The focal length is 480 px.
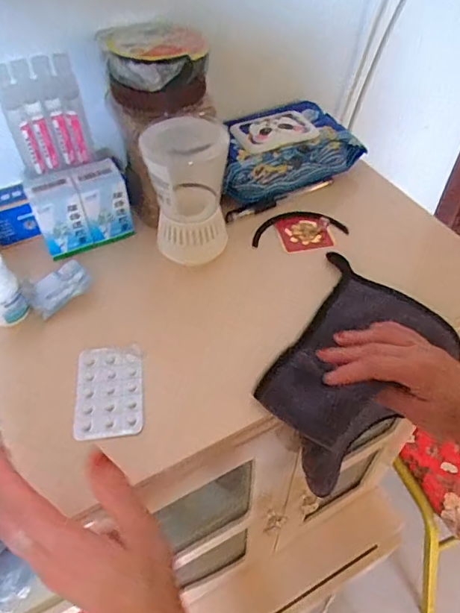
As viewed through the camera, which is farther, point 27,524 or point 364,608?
point 364,608

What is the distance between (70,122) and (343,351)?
0.336 m

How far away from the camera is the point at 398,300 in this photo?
445 millimetres

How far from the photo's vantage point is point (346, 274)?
469 millimetres

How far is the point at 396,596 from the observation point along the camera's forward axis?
1.086 metres

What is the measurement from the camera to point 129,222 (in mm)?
503

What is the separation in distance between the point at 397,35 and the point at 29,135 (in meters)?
0.558

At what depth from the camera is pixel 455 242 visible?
6.050 ft

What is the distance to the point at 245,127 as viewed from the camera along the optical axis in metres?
0.561

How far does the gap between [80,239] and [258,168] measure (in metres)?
0.205

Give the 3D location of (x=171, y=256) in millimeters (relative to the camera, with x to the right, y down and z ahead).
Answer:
(-60, -51, 486)

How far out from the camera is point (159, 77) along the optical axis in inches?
15.65

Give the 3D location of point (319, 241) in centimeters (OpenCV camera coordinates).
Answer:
(9.7, -7.0, 51.6)

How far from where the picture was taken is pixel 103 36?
1.413 feet

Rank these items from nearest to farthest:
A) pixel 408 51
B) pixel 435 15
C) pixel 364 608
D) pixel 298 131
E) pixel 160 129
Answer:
pixel 160 129 → pixel 298 131 → pixel 435 15 → pixel 408 51 → pixel 364 608

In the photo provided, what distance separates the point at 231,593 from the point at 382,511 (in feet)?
1.357

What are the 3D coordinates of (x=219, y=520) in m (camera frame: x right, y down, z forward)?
(-0.014, 0.271, 0.604)

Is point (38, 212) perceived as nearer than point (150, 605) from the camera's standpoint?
No

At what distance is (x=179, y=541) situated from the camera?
588mm

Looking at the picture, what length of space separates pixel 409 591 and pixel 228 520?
0.741 meters

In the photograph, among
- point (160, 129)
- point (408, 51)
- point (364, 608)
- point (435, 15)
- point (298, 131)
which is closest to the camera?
point (160, 129)

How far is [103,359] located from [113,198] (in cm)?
16.5

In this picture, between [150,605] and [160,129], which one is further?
[160,129]
